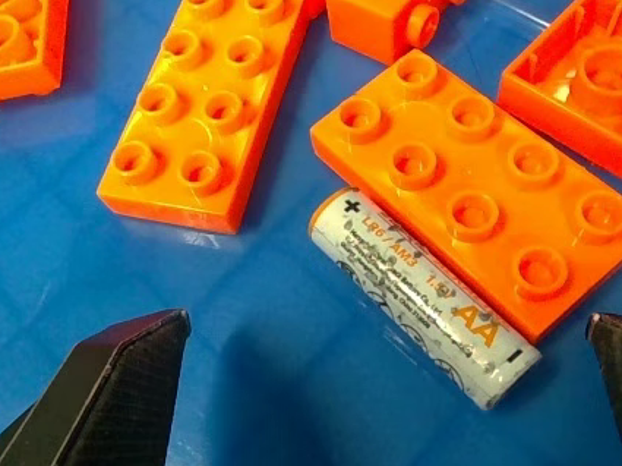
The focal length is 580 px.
### If the photo were flipped upside down, which of the battery at x=423, y=298 or the orange brick at x=482, y=208 would end up nearer the bottom edge?
[1] the orange brick
[2] the battery
1

### To centre the battery at x=423, y=298 by extending the frame, which side should I extend, left or right?
[1] left
[2] right
2

